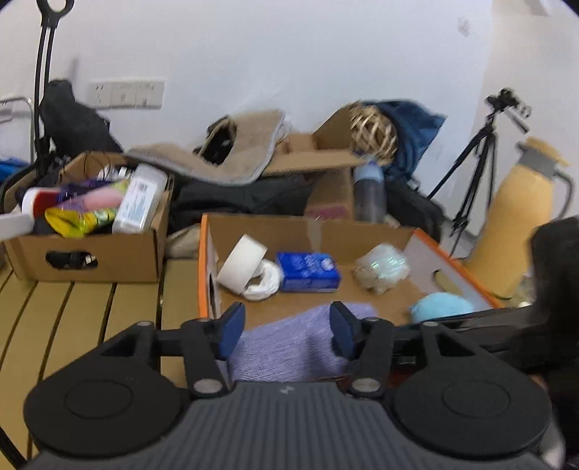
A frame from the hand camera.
**Question:** What's the distance between the point at (x=349, y=84) and the point at (x=73, y=350) (cm)? Tell me briefly.
**Answer:** Around 100.2 centimetres, point to point.

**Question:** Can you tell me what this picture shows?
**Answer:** A black robotic gripper is in front of an open box holding a crumpled purple cloth and other small items, on a slatted surface with more clutter and a tripod behind it.

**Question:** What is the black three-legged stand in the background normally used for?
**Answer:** A tripod is normally used to hold a camera or other device steady.

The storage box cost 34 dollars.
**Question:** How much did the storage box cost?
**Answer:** The storage box cost 34 dollars.

**Question:** Please tell me the depth of the yellow slatted tabletop located at (x=72, y=314) as seen from the camera. I need it in cm. Tell me briefly.
**Answer:** That's 21.0 centimetres.

